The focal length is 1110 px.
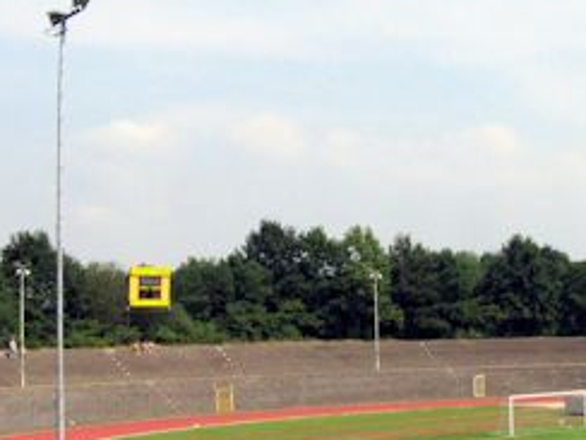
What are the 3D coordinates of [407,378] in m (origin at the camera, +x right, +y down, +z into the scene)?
(7.90, 11.03, 76.55)

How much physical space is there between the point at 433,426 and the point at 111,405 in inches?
730

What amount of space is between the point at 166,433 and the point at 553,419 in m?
20.7

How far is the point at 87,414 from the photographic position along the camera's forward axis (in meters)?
61.5

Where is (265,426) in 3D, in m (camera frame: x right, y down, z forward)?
(-1.49, 11.19, 59.51)

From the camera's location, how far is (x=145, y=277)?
135 feet

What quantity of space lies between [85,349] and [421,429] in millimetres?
30124

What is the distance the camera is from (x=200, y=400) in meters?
67.8

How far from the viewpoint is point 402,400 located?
75.0 m

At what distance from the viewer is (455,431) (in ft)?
179

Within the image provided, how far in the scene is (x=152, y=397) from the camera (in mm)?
65620

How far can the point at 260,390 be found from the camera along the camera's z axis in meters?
70.0

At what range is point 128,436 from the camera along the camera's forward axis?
2175 inches

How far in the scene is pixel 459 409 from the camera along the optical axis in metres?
68.1

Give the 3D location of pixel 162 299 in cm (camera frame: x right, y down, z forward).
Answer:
(-483, 296, 4093)
